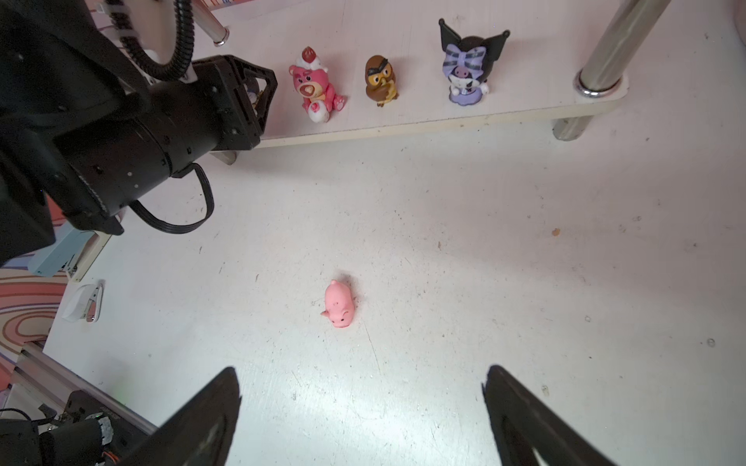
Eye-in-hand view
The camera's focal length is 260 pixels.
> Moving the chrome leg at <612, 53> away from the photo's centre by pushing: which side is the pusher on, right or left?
left
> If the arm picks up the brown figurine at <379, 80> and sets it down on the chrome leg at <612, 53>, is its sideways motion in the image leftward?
no
